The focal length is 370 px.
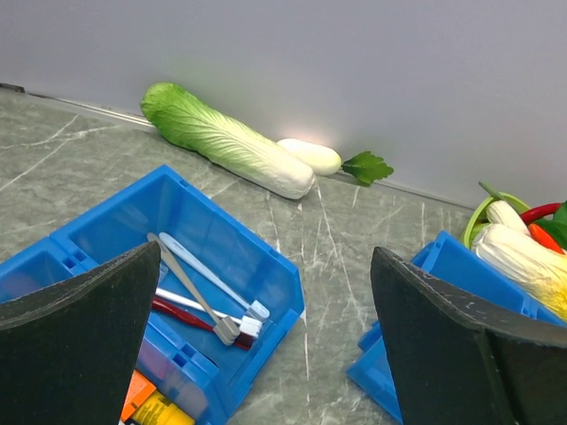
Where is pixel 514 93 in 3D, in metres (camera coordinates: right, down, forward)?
(0.381, -0.196, 0.607)

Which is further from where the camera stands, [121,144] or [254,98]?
[254,98]

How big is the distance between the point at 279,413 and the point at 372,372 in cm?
11.8

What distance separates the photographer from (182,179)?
0.441 metres

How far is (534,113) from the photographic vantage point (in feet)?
2.080

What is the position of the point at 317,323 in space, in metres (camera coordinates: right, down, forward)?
(0.047, 0.153, 0.511)

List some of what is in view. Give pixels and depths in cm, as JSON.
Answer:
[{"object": "small bin", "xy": [120, 217], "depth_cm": 41.3}, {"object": "tubes", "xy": [154, 410], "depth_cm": 35.5}, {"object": "grey brush", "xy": [191, 288], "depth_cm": 46.1}, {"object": "toothbrush", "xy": [210, 274], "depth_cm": 48.8}, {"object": "red brush", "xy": [182, 314], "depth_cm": 44.1}]

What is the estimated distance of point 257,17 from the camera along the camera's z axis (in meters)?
0.526

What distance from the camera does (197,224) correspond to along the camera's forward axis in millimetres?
459

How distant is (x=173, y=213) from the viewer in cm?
47.4

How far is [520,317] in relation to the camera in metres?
0.081

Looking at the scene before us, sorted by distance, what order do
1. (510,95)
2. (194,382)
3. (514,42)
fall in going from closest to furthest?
(194,382), (514,42), (510,95)

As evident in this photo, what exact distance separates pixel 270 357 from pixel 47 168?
15.92 inches

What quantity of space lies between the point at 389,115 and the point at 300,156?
170 millimetres

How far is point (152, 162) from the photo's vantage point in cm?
58.8

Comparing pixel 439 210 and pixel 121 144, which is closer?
pixel 121 144

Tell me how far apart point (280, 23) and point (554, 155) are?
0.573 meters

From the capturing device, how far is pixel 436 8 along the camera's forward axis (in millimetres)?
512
